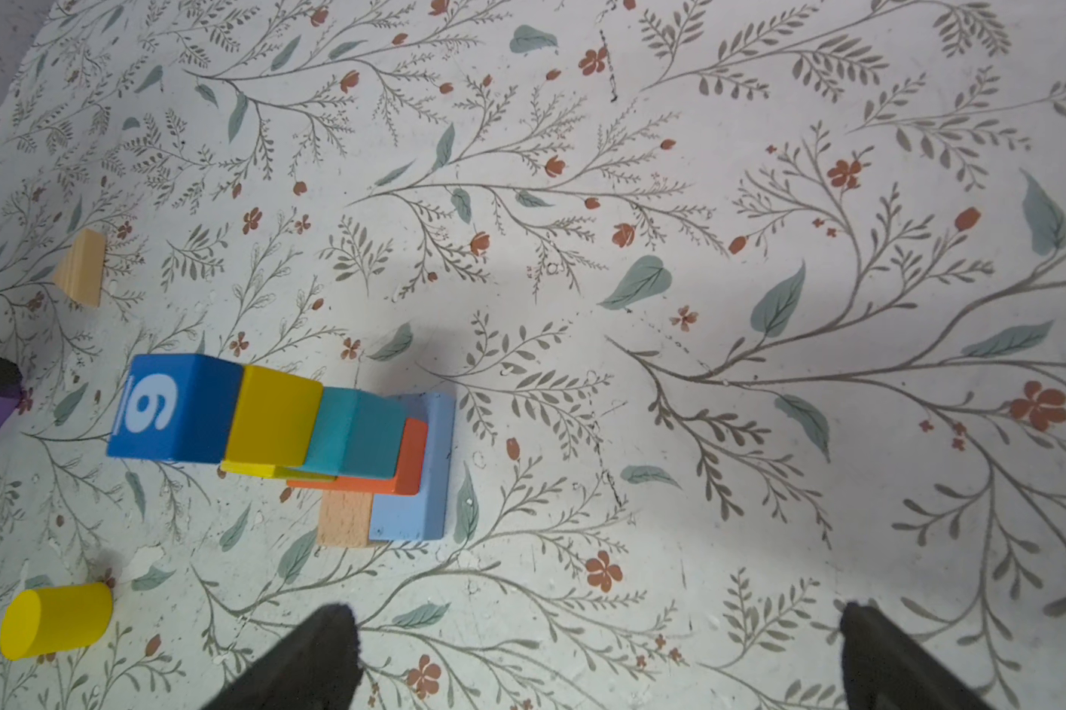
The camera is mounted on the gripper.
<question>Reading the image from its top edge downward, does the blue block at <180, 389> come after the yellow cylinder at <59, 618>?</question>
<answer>No.</answer>
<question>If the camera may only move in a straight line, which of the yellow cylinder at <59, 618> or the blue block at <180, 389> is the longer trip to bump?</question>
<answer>The yellow cylinder.</answer>
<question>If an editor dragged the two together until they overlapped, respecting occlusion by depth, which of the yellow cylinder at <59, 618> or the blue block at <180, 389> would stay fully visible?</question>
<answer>The blue block.</answer>
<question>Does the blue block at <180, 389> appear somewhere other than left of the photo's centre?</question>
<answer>No.</answer>
